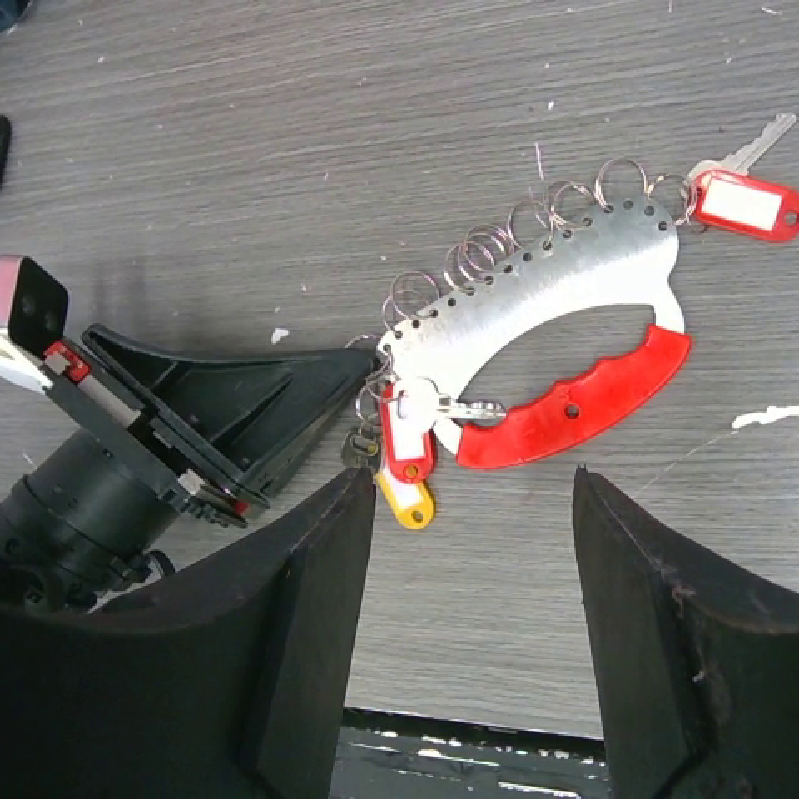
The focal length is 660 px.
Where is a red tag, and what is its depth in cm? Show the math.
Location: (749, 207)
Endpoints: (742, 232), (755, 180)
Size in pixels = sqrt((755 - 742)^2 + (232 - 180)^2) = 54 px
Actual size ≈ 2.1 cm
Distance from the camera = focal length * actual size / size in pixels = 660 * 2.1 / 54 = 25.7 cm
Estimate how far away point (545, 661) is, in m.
0.304
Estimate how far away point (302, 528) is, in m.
0.105
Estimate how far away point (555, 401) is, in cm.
29.2
